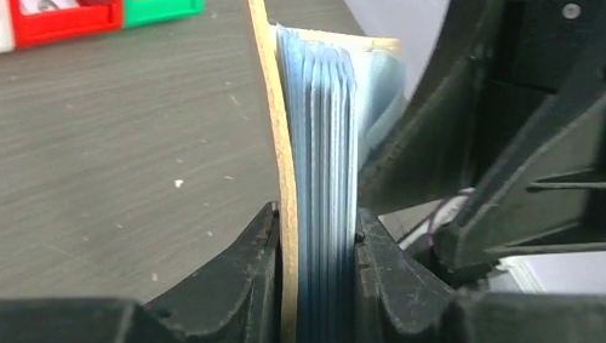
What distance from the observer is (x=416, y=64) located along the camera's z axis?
36.63 inches

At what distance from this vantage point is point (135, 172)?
0.535m

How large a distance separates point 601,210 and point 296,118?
0.142 meters

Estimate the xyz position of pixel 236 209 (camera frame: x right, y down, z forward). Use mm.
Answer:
(-73, 41, 595)

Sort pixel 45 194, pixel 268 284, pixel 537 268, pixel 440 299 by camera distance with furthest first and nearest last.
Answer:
1. pixel 537 268
2. pixel 45 194
3. pixel 268 284
4. pixel 440 299

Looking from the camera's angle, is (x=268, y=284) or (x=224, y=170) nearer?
(x=268, y=284)

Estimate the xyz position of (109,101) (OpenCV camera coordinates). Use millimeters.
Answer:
(-201, -74, 552)

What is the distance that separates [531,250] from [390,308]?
119mm

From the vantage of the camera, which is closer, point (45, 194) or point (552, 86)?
point (552, 86)

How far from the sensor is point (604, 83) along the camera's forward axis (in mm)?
165

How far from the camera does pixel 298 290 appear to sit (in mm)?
110

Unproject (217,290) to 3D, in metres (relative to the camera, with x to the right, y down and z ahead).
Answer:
(-0.013, 0.019, 0.085)

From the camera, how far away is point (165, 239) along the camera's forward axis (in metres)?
0.524

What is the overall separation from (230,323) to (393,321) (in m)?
0.022

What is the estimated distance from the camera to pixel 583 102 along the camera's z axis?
0.541 ft

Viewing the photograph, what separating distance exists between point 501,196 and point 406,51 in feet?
2.689

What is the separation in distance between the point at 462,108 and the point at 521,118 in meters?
0.025

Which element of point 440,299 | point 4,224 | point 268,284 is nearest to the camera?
point 440,299

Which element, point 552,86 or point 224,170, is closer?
point 552,86

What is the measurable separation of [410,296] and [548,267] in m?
0.918

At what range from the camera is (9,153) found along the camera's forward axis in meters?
0.466

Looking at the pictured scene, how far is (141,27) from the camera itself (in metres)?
0.622

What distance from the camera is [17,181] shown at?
46.1cm
